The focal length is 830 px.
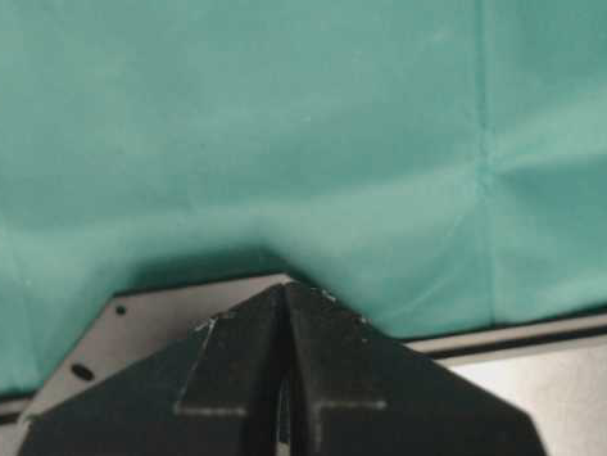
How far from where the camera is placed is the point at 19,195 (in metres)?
0.296

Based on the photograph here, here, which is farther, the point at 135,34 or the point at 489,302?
the point at 489,302

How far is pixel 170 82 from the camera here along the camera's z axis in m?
0.288

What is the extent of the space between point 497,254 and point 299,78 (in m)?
0.099

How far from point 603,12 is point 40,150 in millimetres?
200

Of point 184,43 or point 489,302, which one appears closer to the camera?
point 184,43

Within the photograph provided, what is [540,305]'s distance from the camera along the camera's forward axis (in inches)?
12.69

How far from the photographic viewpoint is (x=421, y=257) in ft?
1.025

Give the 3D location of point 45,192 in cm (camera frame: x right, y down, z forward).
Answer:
(-9.2, -1.3, 29.6)

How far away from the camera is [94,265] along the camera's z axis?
1.001ft

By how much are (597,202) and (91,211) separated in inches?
7.30

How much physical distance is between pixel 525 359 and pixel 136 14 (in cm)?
19.0

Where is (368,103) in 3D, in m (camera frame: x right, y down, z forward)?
(0.023, -0.043, 0.294)

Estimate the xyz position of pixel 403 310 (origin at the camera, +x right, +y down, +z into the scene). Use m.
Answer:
(0.038, 0.031, 0.318)

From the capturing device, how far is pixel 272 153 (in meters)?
0.297

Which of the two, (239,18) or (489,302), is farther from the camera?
(489,302)

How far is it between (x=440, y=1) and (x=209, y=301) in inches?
5.13

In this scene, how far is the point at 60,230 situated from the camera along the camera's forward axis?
30.0 centimetres

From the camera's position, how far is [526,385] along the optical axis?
1.061 feet

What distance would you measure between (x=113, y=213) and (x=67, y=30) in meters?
0.065

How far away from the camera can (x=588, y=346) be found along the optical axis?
0.322m
